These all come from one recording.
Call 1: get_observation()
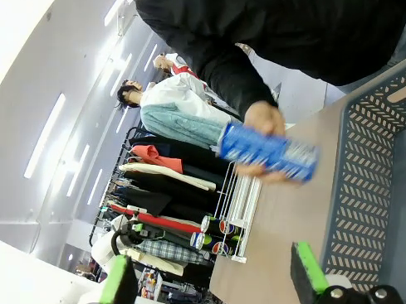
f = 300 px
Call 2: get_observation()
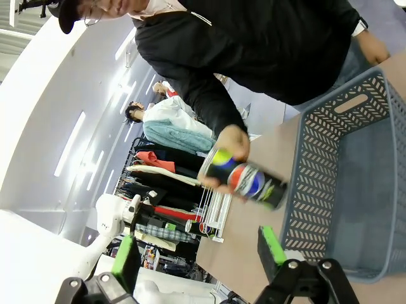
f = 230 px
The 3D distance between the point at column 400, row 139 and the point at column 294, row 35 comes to 0.396 m.
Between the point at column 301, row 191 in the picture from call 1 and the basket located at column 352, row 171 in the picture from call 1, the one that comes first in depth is the basket located at column 352, row 171 in the picture from call 1.
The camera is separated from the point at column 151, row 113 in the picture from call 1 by 2.296 m.
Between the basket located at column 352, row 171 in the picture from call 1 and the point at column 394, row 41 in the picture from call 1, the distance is 0.390 m.
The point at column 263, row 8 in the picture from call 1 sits 0.542 m from the camera.
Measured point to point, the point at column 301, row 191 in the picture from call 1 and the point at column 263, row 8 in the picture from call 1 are 0.448 m apart.
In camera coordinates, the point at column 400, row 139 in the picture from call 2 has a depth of 0.236 m.
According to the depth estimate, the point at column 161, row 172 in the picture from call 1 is 1.934 m from the camera.
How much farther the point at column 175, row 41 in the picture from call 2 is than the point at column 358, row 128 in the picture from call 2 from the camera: 0.140 m.
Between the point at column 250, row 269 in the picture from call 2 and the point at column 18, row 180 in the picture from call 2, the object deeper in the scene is the point at column 18, row 180 in the picture from call 2.
